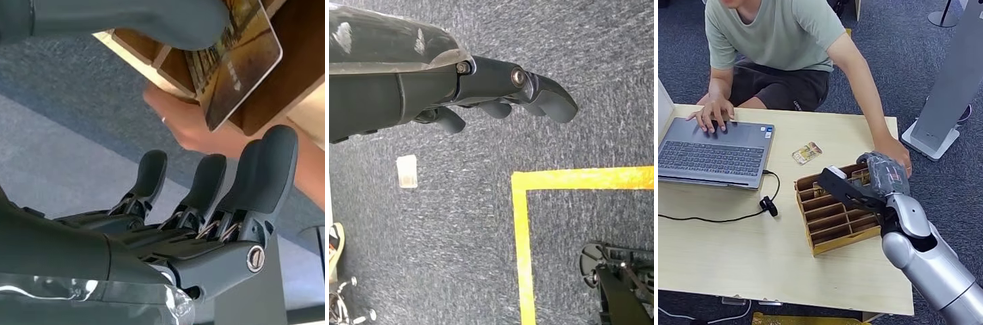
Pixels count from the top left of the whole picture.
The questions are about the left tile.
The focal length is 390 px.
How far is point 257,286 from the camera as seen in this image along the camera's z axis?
1.067 m

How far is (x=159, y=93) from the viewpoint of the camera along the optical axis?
0.366 metres

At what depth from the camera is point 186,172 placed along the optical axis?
1.826m

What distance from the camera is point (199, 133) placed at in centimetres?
36.5

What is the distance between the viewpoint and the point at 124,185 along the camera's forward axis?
194.4 cm

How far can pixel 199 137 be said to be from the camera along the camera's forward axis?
36.9cm
